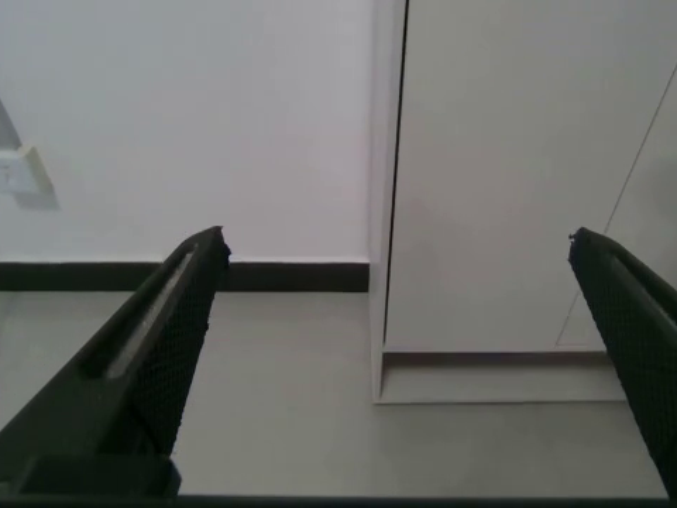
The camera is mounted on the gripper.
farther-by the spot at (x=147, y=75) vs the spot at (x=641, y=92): 0.203 meters.
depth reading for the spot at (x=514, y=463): 0.515 meters.
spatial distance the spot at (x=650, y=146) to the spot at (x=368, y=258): 0.396 meters.
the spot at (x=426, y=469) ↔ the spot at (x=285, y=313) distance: 0.286 meters.
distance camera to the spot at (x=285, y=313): 0.673 meters.
